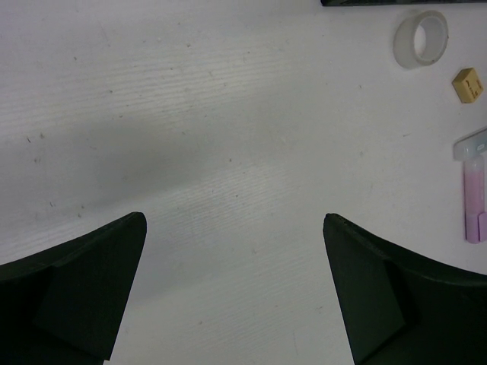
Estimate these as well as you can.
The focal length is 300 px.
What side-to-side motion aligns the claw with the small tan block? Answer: Right 24.6 cm
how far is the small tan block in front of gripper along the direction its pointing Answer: 20.4 cm
